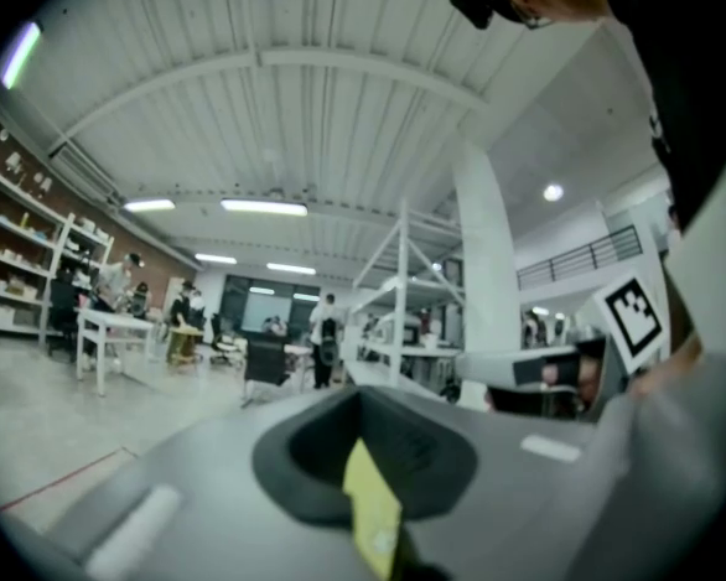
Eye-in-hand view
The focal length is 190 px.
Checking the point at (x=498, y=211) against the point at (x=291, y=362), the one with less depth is the point at (x=498, y=211).
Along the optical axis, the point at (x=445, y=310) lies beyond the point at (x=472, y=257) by 5.93 m.
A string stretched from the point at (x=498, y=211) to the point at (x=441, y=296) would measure 0.75 m.
